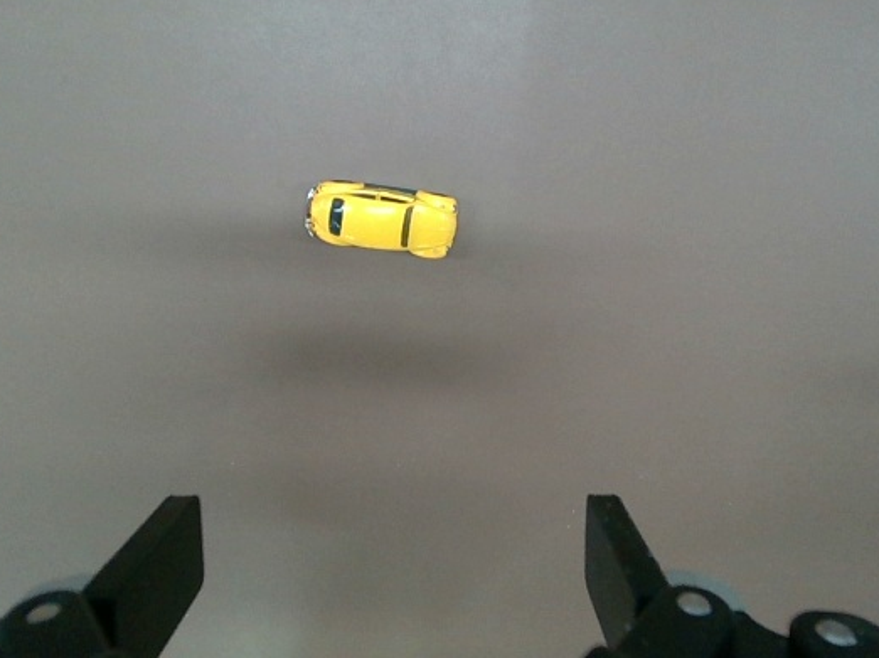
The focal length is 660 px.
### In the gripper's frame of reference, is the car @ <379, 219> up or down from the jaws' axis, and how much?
Shift 65 mm up to line up.

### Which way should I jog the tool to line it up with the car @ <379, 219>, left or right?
Should be left.

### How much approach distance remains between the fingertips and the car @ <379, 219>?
Around 299 mm forward.

